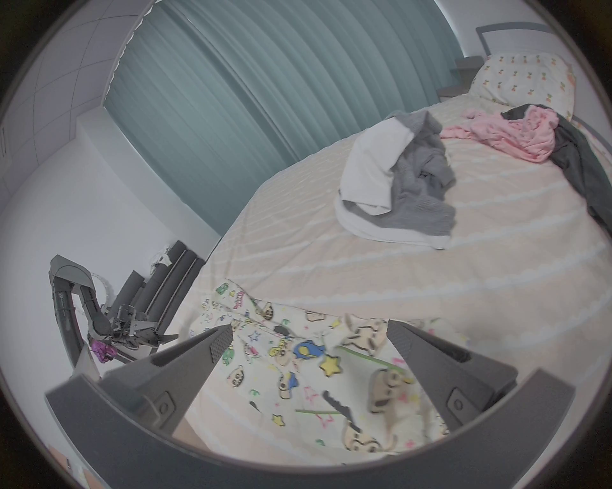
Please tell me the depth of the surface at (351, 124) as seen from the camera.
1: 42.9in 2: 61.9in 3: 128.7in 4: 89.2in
1
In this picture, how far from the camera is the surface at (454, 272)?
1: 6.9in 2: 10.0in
1
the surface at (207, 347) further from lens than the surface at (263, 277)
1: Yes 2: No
2
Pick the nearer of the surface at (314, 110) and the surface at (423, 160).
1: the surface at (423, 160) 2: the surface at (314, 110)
1
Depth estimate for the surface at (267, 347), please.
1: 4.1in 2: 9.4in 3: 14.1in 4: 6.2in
2
